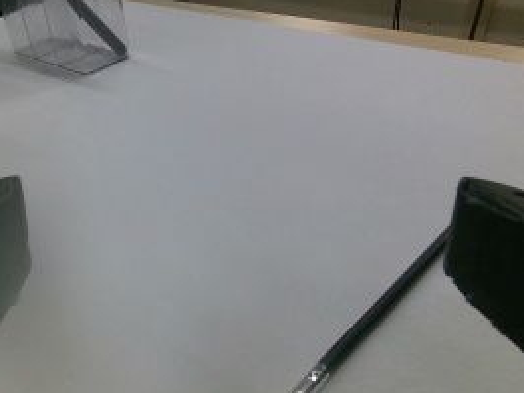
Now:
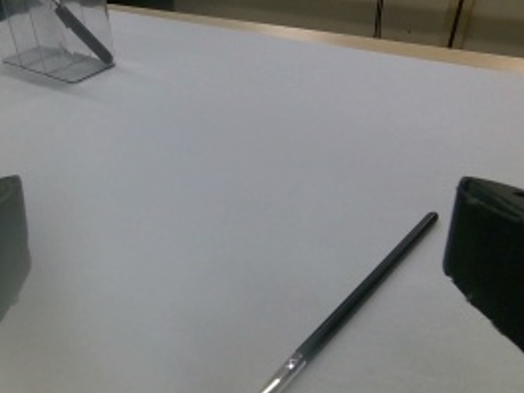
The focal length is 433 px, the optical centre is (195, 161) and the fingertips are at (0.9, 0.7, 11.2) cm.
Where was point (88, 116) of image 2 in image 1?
[101, 109]
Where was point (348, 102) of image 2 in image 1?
[368, 96]
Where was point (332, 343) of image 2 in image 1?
[357, 353]
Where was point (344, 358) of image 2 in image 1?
[370, 370]
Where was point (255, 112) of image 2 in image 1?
[271, 106]
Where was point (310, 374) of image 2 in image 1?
[334, 387]
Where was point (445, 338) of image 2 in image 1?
[478, 351]
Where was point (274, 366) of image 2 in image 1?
[296, 377]
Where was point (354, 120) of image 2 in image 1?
[374, 115]
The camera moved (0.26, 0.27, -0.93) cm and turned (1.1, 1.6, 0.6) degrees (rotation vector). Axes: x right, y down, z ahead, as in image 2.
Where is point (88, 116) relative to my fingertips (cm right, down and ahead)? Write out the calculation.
In image 1: (101, 109)
Lens distortion: small
Corrected for the turn = (101, 109) rotated by (-1.1, -1.6, -0.6) degrees = (88, 118)
Parallax in y = 118 - 116 = 2 px, too small to triangulate
Depth: about 35.1 cm
Right of the camera = (x - centre x) * depth / focal length = (88 - 195) * 35.1 / 433 = -8.7 cm
Down from the camera = (y - centre y) * depth / focal length = (116 - 161) * 35.1 / 433 = -3.6 cm
From the fingertips = (right, down, depth) - fingertips = (-8.7, -3.6, 35.1) - (0.9, 0.7, 11.2) = (-9.6, -4.3, 23.9) cm
If I closed now, would that point be between the fingertips? no
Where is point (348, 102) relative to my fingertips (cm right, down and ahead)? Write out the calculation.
In image 1: (368, 96)
Lens distortion: small
Corrected for the turn = (368, 96) rotated by (-1.1, -1.6, -0.6) degrees = (353, 103)
Parallax in x = 353 - 348 = 5 px, too small to triangulate
Depth: about 33.9 cm
Right of the camera = (x - centre x) * depth / focal length = (348 - 195) * 33.9 / 433 = 12.0 cm
Down from the camera = (y - centre y) * depth / focal length = (102 - 161) * 33.9 / 433 = -4.6 cm
From the fingertips = (right, down, depth) - fingertips = (12.0, -4.6, 33.9) - (0.9, 0.7, 11.2) = (11.1, -5.3, 22.7) cm
If I closed now, would that point be between the fingertips? no
